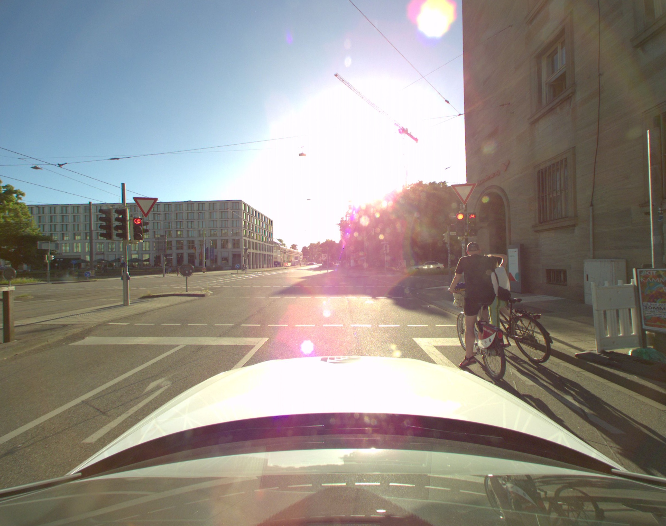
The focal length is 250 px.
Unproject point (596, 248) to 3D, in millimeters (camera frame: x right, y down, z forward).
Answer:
(7508, -378, 7227)

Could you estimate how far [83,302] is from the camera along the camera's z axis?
10959mm

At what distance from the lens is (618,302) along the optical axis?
12.1 ft

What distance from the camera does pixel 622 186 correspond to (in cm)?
653

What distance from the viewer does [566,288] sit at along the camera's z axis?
8.21 meters

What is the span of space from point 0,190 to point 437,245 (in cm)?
7066

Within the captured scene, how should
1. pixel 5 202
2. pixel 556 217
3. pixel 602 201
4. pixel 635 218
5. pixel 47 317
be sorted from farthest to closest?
pixel 5 202 > pixel 556 217 > pixel 47 317 > pixel 602 201 > pixel 635 218

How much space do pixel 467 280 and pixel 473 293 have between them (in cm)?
20

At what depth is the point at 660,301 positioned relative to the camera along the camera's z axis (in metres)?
3.46

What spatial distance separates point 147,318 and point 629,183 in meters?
13.4

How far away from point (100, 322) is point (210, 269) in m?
69.0

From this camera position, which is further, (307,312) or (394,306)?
(394,306)

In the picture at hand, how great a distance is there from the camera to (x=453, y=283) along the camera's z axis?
418cm

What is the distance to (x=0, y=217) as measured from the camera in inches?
1485

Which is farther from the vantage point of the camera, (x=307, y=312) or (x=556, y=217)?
(x=556, y=217)

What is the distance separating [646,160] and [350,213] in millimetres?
48501

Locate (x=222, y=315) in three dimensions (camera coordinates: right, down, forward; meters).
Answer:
(-3.51, 1.60, 7.58)

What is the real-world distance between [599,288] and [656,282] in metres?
0.64

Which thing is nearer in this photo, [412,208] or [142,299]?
[142,299]

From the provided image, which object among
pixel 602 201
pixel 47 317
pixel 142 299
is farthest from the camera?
pixel 142 299

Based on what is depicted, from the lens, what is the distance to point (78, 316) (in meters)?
7.30

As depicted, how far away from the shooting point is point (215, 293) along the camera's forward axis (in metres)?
13.0

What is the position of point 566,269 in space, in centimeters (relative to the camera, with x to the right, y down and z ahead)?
(756, 26, 824)
